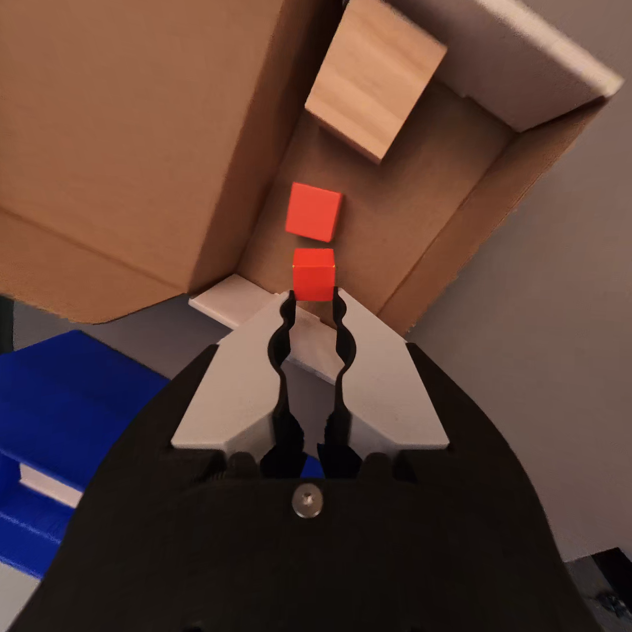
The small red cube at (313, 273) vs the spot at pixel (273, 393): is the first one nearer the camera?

no

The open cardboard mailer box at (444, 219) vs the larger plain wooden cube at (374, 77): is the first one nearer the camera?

no

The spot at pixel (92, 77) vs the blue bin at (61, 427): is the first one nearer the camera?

yes

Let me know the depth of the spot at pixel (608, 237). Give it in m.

About 0.143 meters.

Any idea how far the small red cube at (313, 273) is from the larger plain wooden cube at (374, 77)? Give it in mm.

79 millimeters or so.

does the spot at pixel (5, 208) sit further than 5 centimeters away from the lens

yes

